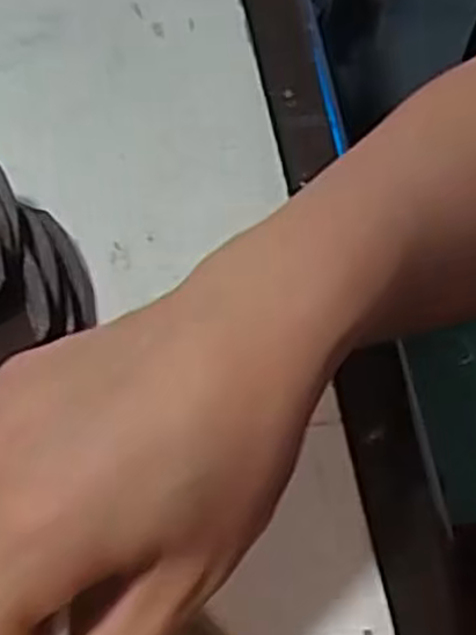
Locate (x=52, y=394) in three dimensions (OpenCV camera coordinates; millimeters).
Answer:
(-47, 20, 212)

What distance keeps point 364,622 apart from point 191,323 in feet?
0.395

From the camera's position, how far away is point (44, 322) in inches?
12.12

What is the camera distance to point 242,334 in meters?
0.217

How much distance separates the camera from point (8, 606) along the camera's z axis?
192 millimetres

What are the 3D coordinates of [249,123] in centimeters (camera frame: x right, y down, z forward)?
(0.4, -8.9, 41.6)

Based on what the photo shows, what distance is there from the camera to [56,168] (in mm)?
394

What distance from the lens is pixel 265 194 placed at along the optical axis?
1.278 feet

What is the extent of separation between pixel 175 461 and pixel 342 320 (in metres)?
0.059

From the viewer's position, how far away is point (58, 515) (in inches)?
7.55

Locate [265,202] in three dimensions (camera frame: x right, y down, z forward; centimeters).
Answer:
(1.1, -4.9, 38.7)

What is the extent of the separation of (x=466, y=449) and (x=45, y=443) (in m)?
0.674

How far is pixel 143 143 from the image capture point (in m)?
0.401

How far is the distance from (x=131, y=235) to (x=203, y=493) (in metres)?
0.190

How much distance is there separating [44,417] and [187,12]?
329 mm

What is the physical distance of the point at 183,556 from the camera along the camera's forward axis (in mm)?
201

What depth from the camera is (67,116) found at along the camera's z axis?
16.29 inches
